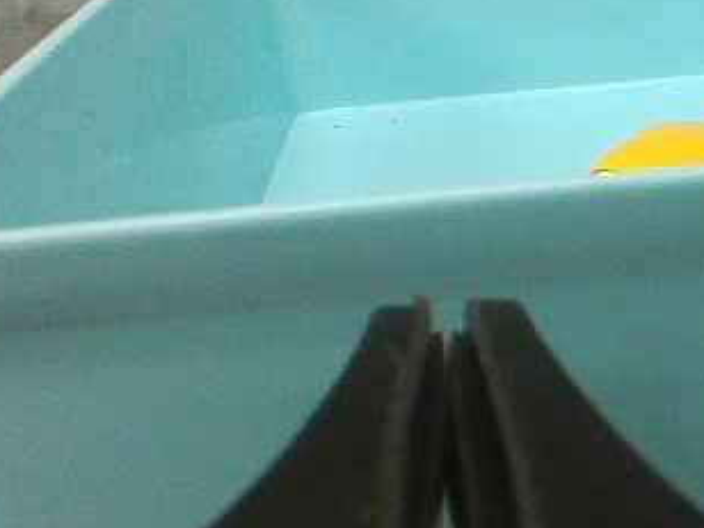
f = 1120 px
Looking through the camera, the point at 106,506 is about 17.7 centimeters away.
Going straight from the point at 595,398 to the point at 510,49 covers 30.4 centimeters.
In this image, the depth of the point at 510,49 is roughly 44.5 centimeters.
